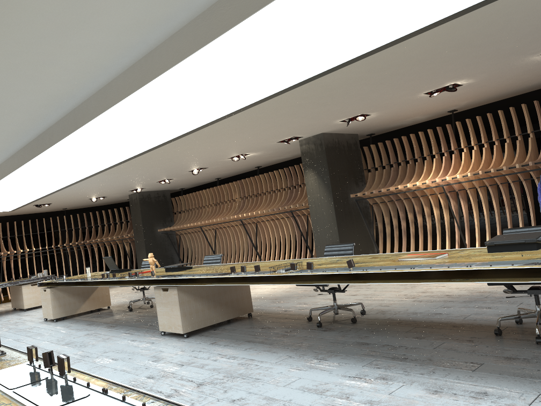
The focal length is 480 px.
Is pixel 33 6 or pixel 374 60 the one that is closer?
pixel 33 6

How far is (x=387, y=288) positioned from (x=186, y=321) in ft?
10.2

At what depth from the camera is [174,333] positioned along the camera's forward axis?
20.2 feet

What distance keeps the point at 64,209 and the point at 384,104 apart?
13.1m

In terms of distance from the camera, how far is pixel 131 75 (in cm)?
417

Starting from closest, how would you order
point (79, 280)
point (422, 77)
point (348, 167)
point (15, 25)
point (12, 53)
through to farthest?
point (15, 25), point (12, 53), point (422, 77), point (79, 280), point (348, 167)

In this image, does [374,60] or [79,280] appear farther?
[79,280]

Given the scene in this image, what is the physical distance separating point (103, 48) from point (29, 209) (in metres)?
13.0

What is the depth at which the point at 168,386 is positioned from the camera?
4.00 metres

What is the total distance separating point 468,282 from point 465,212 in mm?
5860

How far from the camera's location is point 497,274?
123 inches

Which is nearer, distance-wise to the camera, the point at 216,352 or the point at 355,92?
the point at 216,352

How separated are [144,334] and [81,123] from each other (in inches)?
117

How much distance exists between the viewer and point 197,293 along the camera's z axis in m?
5.98

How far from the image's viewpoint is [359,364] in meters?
3.83

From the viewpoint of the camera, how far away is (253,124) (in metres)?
7.35

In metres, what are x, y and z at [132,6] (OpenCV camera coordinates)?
(-0.91, -1.30, 3.12)

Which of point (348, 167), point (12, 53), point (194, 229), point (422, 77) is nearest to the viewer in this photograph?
point (12, 53)

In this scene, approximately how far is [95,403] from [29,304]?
1162cm

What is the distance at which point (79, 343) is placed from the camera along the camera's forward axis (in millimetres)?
6478

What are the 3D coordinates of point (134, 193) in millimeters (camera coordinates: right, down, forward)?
(-4194, -291, 14667)

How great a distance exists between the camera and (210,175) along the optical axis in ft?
43.3

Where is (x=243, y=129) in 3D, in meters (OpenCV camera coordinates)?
(-0.44, -1.18, 7.64)
